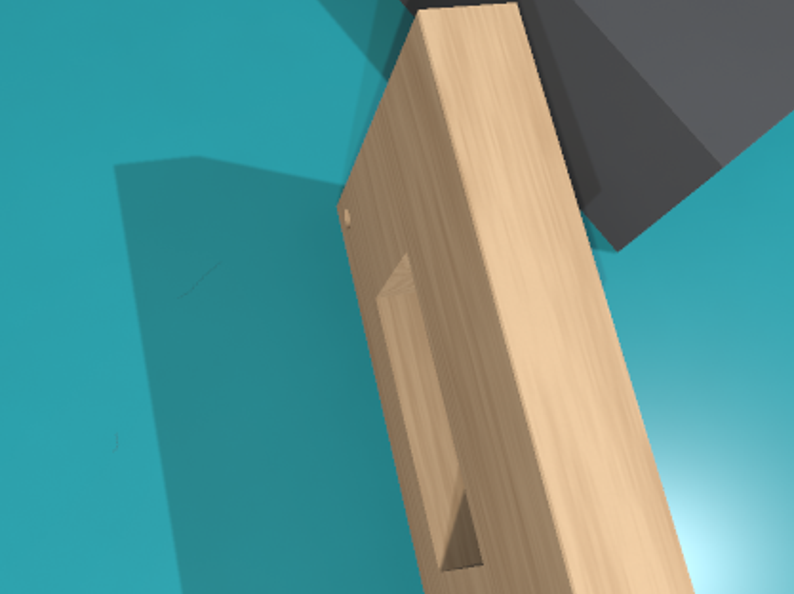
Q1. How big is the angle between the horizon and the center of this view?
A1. About 67°

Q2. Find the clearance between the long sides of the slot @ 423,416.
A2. About 40 millimeters

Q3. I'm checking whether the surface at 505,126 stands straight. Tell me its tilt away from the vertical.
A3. About 90°

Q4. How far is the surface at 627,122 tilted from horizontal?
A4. About 90°

